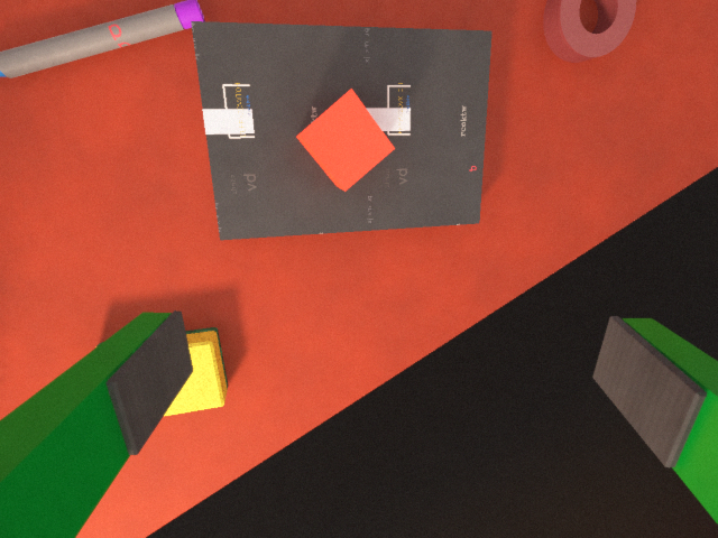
Operator: I want to know how far the book located at (306, 79) is from the camera. Reply in plain English.
Robot: Relative to the camera, the book located at (306, 79) sits at a depth of 25.3cm.
Operator: From the camera's viewpoint, is pixel (201, 234) closer in than the marker located at (99, 38)? Return a boolean.
Robot: false
Operator: Next: depth of pixel (580, 239) minus depth of the block located at (346, 141). Reply in plain English.
Robot: Measured from the camera, pixel (580, 239) sits behind the block located at (346, 141) by 12.4cm.
Operator: Depth of pixel (219, 117) from the viewer? Reply in plain English.
Robot: Pixel (219, 117) lies at roughly 24.9cm from the camera.
